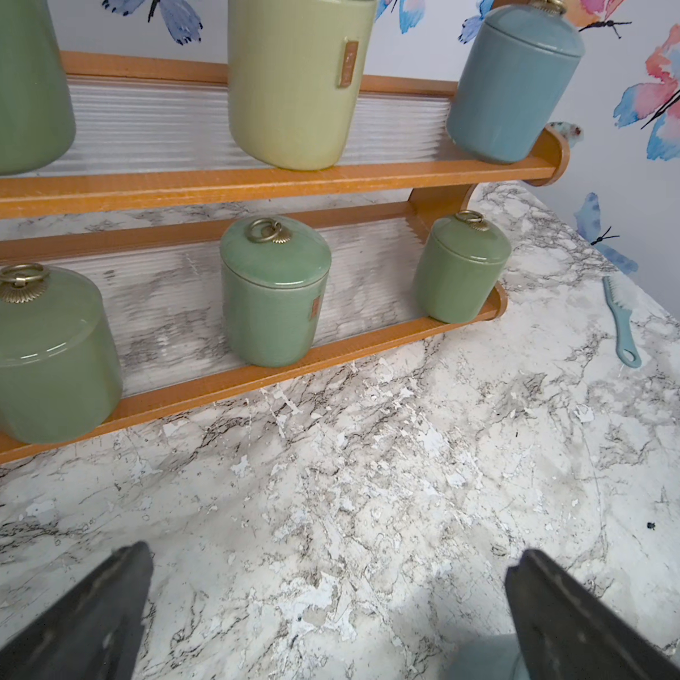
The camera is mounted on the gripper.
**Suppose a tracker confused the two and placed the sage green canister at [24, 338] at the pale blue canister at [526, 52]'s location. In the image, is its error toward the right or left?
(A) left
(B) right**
(B)

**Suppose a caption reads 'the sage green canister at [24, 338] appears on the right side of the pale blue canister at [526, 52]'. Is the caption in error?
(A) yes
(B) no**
(A)

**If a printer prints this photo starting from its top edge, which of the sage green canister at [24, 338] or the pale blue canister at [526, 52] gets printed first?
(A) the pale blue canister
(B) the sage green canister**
(A)

